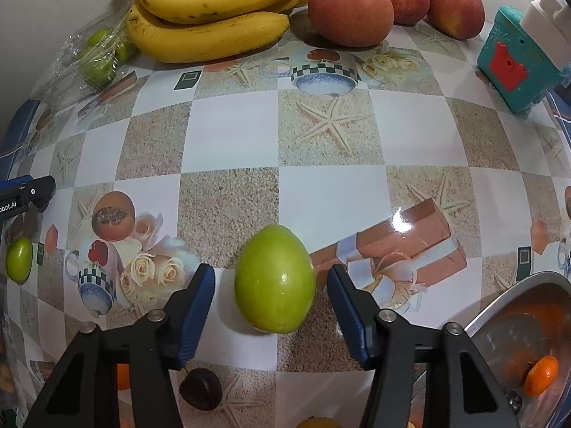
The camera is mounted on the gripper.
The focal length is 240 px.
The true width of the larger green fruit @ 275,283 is 3.6 cm.
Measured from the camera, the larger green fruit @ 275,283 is 9.8 cm away.
